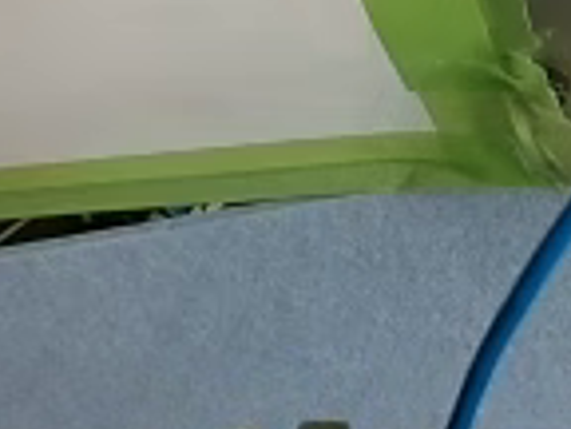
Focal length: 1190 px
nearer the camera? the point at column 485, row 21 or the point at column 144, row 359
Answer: The point at column 485, row 21.
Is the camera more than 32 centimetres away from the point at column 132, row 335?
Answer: Yes.
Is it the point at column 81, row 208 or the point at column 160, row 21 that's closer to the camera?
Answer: The point at column 160, row 21.
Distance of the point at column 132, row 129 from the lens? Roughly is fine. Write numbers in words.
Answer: Forty-one centimetres.
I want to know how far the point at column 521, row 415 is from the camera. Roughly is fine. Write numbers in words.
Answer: Forty-five centimetres.
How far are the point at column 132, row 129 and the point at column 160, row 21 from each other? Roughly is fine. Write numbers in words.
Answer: Five centimetres.
